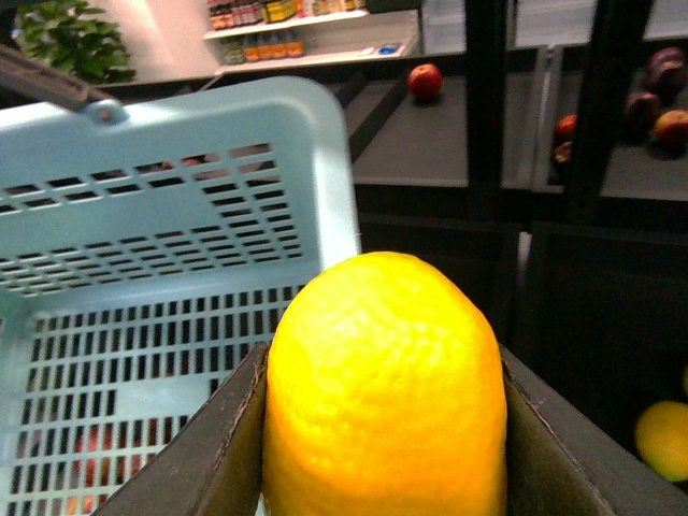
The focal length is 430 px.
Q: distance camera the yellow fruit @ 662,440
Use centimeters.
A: Approximately 46.6cm.
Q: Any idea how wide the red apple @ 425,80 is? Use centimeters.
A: Approximately 10.4cm.
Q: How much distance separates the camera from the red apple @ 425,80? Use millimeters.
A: Approximately 1253mm.
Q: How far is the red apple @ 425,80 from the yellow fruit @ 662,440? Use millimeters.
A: Approximately 1082mm.
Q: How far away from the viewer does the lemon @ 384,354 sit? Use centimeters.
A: Approximately 7.2cm.
